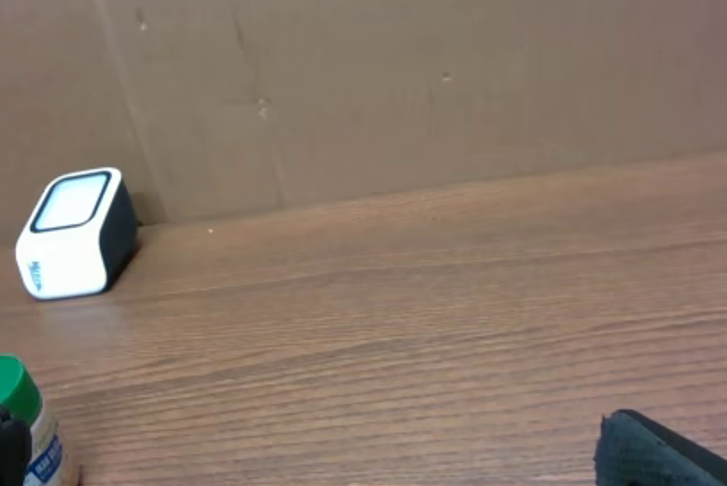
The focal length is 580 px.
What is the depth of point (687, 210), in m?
0.478
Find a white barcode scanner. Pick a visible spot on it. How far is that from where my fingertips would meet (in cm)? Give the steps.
Where the fingertips would meet: at (322, 437), depth: about 9.5 cm
White barcode scanner: at (77, 243), depth: about 54.3 cm
Ahead = object depth - fingertip depth = 54.3 - 9.5 = 44.8 cm
Right of the fingertips: about -23.2 cm
Down from the fingertips: about -1.8 cm
Straight-line distance = sqrt(ahead^2 + right^2 + down^2) = sqrt(44.8^2 + (-23.2)^2 + (-1.8)^2) = 50.5 cm
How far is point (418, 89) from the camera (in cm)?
58.2
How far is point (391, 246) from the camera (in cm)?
52.6
